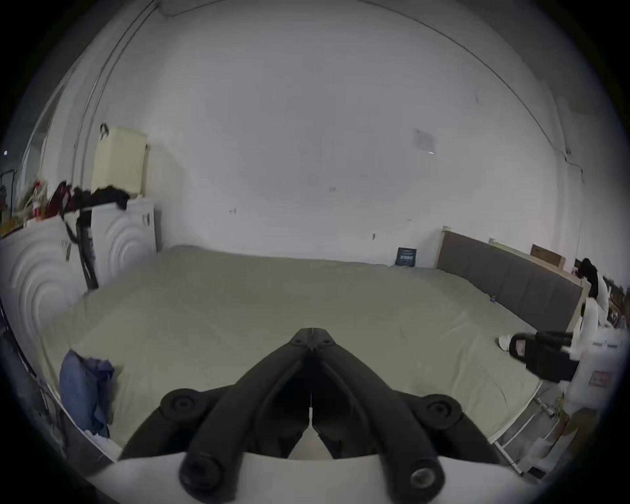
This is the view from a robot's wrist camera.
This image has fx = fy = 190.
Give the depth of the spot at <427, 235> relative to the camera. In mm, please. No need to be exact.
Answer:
1343 mm
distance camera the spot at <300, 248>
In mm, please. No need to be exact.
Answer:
1271 mm
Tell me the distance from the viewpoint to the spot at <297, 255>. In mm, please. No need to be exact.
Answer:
1282 mm
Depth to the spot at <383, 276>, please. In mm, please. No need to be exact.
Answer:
1036 mm
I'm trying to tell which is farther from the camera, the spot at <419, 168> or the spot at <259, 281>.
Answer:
the spot at <419, 168>
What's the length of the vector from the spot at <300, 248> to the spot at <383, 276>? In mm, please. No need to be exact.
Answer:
575 mm
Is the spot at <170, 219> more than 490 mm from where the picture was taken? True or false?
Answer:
true
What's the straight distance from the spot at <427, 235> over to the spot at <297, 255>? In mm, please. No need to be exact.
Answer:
1056 mm
